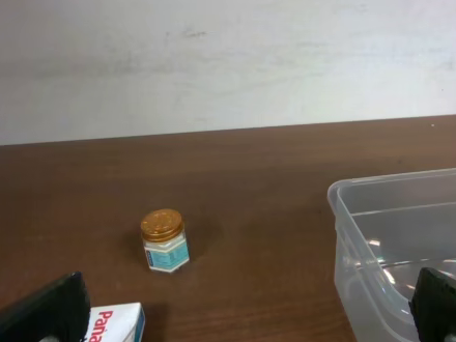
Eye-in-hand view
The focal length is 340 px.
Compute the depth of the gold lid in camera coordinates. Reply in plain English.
About 30.8 cm.
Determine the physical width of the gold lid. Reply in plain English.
Roughly 3.8 cm.
